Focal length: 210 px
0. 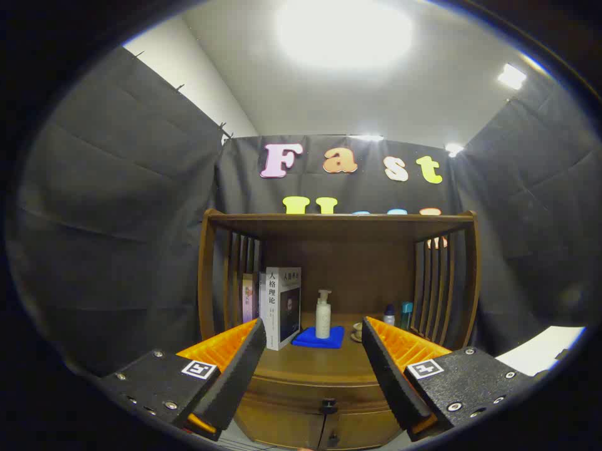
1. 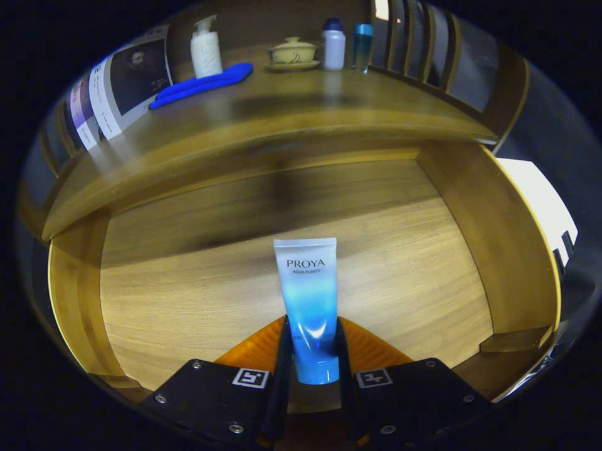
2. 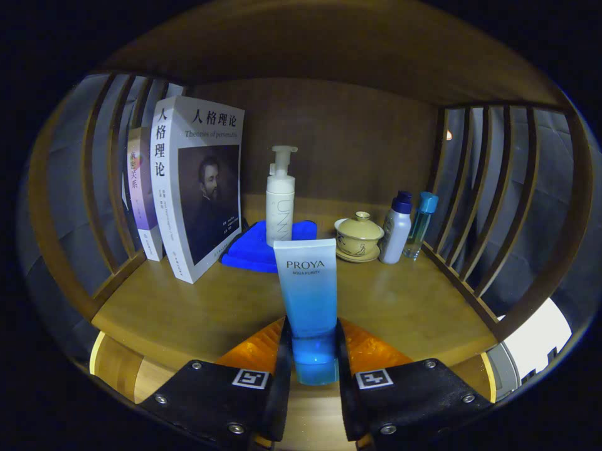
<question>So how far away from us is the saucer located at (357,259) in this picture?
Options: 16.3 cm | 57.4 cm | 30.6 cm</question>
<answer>30.6 cm</answer>
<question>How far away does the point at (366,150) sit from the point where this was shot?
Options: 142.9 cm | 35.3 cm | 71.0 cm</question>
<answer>35.3 cm</answer>
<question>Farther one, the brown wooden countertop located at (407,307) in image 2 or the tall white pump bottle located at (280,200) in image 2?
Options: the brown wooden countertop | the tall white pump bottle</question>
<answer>the tall white pump bottle</answer>
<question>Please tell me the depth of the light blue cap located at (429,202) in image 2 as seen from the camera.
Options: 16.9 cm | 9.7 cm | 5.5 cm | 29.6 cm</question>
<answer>29.6 cm</answer>
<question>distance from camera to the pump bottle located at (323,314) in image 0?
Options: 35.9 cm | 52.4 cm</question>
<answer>52.4 cm</answer>
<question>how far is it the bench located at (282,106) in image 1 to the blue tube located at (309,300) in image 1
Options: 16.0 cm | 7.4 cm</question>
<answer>16.0 cm</answer>
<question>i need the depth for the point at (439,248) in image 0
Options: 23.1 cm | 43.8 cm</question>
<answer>43.8 cm</answer>
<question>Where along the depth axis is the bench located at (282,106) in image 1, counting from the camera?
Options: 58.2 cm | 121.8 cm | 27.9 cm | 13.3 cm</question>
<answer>13.3 cm</answer>
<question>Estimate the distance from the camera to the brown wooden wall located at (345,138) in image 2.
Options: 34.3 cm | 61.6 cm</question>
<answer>34.3 cm</answer>
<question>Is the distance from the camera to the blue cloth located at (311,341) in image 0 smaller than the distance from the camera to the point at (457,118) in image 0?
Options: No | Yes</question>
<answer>Yes</answer>
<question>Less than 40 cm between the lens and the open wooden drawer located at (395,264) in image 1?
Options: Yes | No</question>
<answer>Yes</answer>
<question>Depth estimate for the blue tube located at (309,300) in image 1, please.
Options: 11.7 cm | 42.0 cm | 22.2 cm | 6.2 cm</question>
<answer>11.7 cm</answer>
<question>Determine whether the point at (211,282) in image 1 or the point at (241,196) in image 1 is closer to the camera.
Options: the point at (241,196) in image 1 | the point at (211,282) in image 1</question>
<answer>the point at (211,282) in image 1</answer>
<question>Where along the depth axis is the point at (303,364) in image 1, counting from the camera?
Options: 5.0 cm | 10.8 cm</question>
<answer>10.8 cm</answer>
